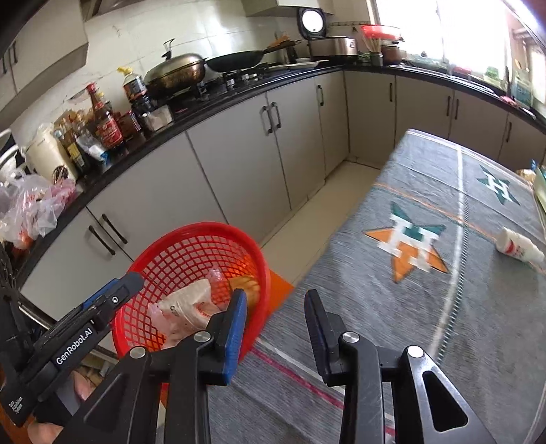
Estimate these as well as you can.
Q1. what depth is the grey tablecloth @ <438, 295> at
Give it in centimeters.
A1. The depth is 15.2 cm.

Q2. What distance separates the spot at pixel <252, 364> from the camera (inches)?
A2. Roughly 5.8 in.

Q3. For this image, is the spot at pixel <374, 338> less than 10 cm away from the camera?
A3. No.

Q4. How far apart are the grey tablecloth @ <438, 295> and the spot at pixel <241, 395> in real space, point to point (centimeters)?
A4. Just about 19.4 cm.

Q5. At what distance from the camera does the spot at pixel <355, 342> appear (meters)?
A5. About 0.066 m.

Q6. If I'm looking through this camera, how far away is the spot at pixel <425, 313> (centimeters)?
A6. 14.5 cm.

